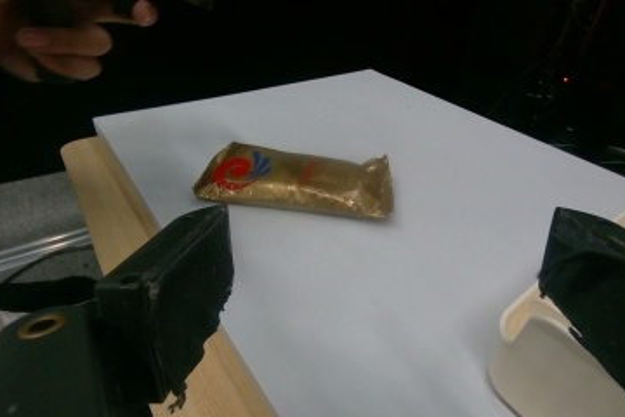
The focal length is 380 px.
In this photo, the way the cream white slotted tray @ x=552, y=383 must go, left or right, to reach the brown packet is left.
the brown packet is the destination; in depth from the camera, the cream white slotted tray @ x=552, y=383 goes farther
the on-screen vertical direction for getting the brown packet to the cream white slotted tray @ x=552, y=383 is down
